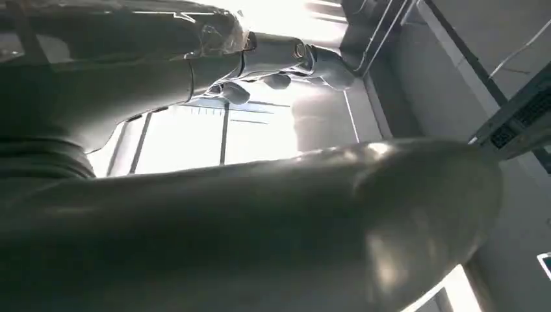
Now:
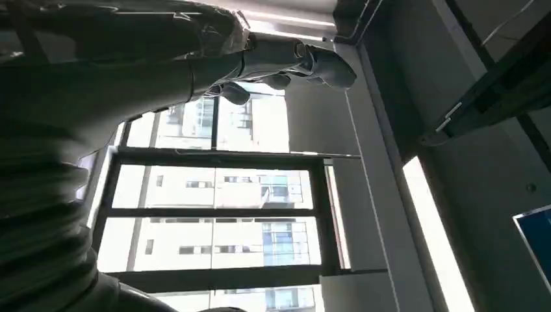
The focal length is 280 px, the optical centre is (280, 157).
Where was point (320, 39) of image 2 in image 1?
hidden
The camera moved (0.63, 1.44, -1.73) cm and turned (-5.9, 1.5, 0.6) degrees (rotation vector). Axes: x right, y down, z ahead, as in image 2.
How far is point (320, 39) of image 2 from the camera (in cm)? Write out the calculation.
In image 1: hidden, so can't triangulate
Estimated depth ≈ 324.3 cm
